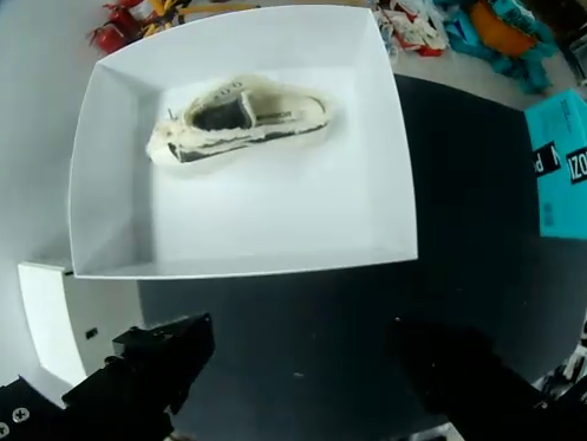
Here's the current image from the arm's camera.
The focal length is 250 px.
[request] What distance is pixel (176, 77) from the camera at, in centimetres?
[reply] About 32.1 cm.
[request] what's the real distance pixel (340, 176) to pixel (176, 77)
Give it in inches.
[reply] Around 12.0 in, point to point.
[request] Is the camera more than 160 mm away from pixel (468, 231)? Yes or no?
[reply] Yes
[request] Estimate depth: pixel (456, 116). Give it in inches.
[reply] 13.5 in from the camera.
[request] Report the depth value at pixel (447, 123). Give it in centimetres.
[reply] The depth is 34.4 cm.
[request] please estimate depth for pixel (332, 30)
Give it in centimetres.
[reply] Roughly 25.1 cm.
